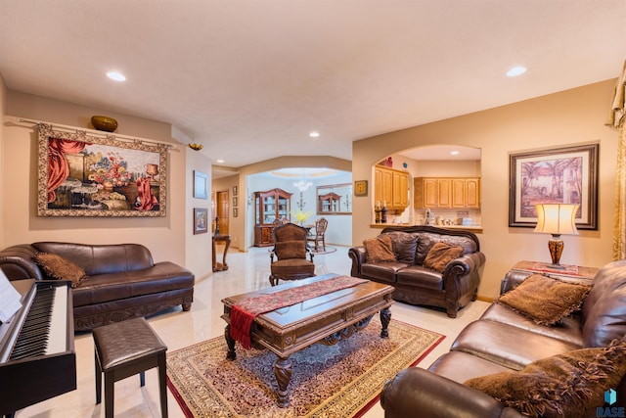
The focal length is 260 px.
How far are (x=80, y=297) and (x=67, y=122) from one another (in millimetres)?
2325

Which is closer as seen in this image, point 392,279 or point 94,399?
point 94,399

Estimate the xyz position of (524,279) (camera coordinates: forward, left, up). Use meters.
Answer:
(2.40, -1.94, -0.65)

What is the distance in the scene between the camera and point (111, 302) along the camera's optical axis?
2770 mm

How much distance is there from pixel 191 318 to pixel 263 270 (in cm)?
258

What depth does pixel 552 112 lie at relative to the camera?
3197 mm

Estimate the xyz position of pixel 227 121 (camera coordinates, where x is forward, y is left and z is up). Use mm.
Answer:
(4172, 1365, 1388)

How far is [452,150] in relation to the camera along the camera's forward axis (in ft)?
18.4

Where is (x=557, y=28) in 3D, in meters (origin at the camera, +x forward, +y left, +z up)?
(2.03, -1.90, 1.40)

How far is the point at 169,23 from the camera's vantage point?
1.98m

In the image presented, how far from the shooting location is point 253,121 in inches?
164

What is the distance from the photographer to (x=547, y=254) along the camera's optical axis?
3260 millimetres

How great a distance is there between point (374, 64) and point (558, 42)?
1.51 m

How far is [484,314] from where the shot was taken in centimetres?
209

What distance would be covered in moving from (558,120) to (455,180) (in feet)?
11.3

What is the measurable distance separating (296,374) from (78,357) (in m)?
1.95

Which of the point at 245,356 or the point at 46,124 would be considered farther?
the point at 46,124

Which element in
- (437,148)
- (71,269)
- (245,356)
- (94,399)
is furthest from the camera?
(437,148)

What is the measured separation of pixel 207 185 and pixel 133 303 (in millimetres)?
2797

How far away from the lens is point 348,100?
11.0ft

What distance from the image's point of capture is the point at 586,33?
6.84ft

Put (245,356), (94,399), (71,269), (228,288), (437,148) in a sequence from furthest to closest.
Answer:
(437,148), (228,288), (71,269), (245,356), (94,399)

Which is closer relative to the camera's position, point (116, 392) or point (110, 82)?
point (116, 392)
